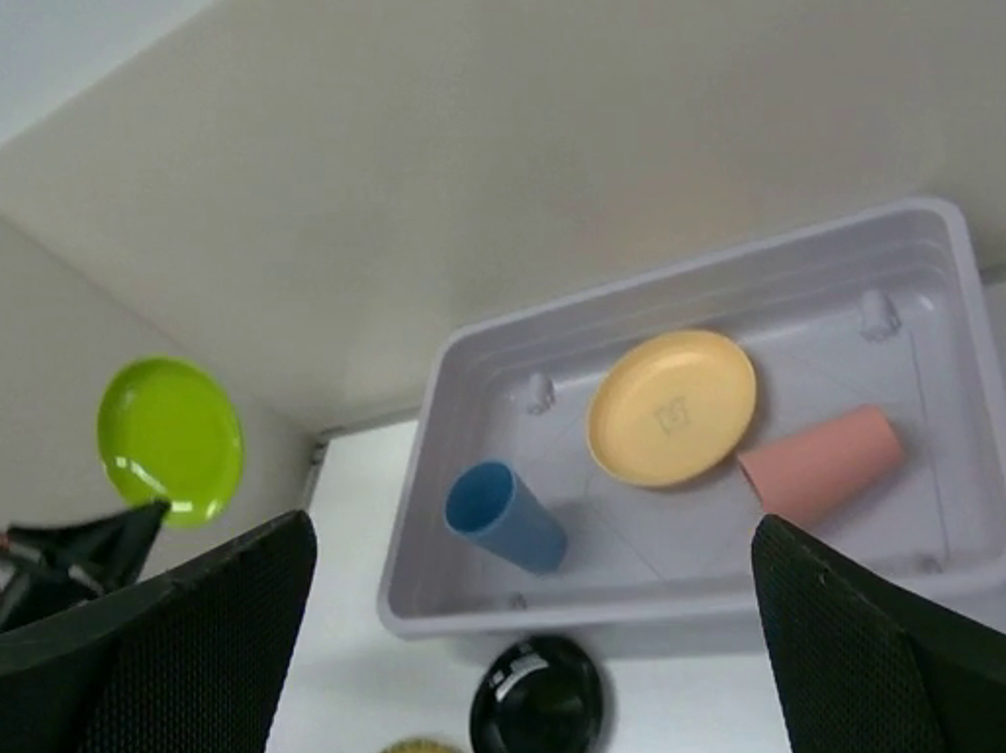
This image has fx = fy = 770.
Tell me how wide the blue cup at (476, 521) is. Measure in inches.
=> 3.0 in
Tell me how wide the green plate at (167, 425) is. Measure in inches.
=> 5.1 in
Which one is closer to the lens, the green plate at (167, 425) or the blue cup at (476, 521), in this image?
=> the green plate
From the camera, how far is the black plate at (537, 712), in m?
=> 0.754 m
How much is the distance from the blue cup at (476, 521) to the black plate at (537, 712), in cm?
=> 20.0 cm
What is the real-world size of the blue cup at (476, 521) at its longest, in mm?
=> 140 mm
